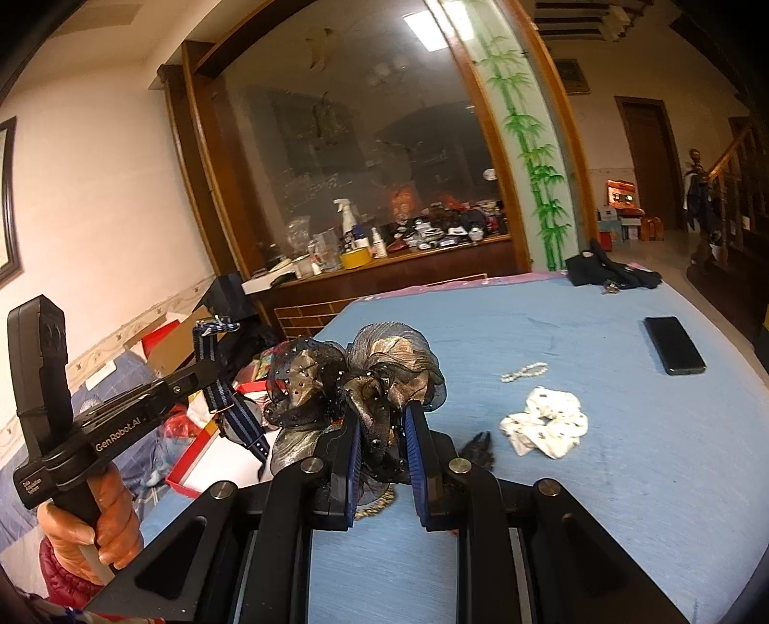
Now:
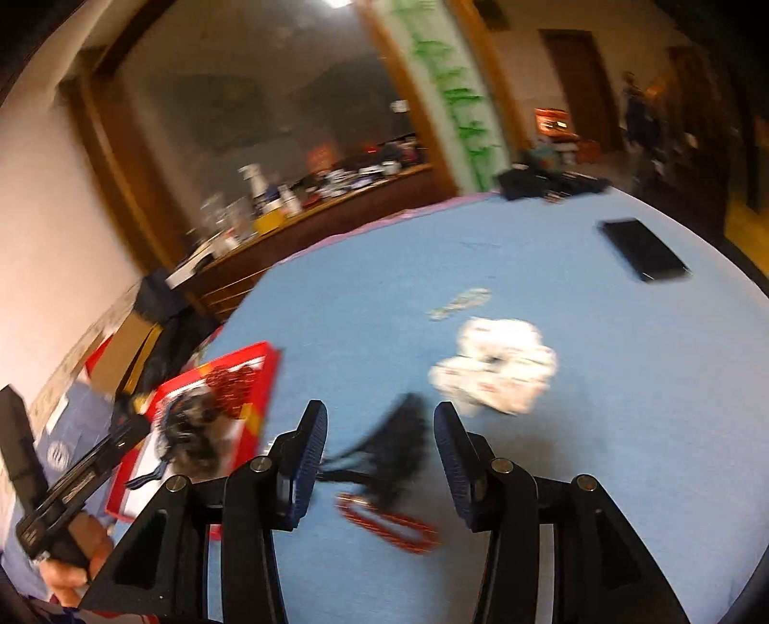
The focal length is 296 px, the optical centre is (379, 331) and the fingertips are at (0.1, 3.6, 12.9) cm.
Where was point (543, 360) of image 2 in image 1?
[578, 423]
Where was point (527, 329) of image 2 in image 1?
[572, 399]
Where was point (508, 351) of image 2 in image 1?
[557, 413]
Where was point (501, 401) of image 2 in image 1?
[547, 448]
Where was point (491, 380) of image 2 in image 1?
[542, 432]
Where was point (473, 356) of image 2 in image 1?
[534, 414]
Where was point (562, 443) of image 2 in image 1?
[581, 482]
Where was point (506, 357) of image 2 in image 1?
[555, 417]
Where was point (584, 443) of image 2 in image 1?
[597, 484]
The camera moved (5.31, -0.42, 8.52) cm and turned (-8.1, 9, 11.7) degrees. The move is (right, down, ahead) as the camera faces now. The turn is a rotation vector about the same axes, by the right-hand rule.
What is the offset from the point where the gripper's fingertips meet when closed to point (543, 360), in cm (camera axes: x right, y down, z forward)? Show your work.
In image 1: (578, 423)
Lens distortion: too large to triangulate
Depth ≈ 20.6 cm
Right of the camera ≈ 12.9 cm
Down from the camera ≈ 2.3 cm
Offset = (right, down, depth) - fingertips = (12.9, 2.3, 20.6) - (0.1, 3.6, 12.9) = (12.8, -1.3, 7.7) cm
Between the fingers? no
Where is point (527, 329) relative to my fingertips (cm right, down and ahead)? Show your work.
In image 1: (572, 399)
Lens distortion: too large to triangulate
Depth ≈ 22.3 cm
Right of the camera ≈ 12.2 cm
Down from the camera ≈ -0.2 cm
Offset = (right, down, depth) - fingertips = (12.2, -0.2, 22.3) - (0.1, 3.6, 12.9) = (12.1, -3.8, 9.4) cm
Between the fingers? no
